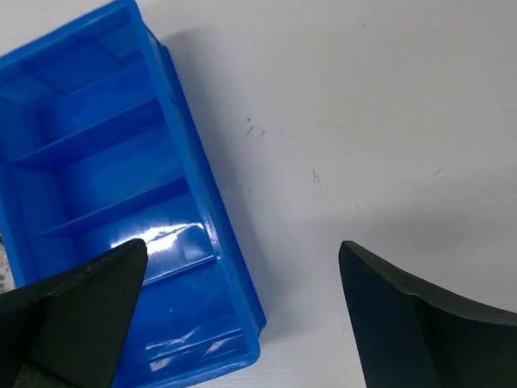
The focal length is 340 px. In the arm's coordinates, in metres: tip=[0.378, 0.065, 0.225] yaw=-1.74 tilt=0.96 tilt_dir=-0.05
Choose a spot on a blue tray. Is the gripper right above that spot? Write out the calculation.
Blue tray: at (93, 155)
Where the gripper would land: (285, 238)
Offset right in the image ~ -0.220 m
Offset up in the image ~ 0.093 m
Image right, in the arm's axes = (cos(yaw), sin(yaw)) = (cos(-1.74), sin(-1.74)) = (-0.168, -0.986)
Image up, in the arm's axes = (-sin(yaw), cos(yaw)) = (0.986, -0.168)
Move = offset right * image right + offset up * image up = -0.220 * (-0.168, -0.986) + 0.093 * (0.986, -0.168) = (0.129, 0.201) m
Target = tip + move = (0.378, 0.065) + (0.129, 0.201) = (0.507, 0.266) m
Length of the move = sqrt(0.129**2 + 0.201**2) = 0.239 m
Lined up (within 0.02 m)? 0.239 >= 0.02, so no
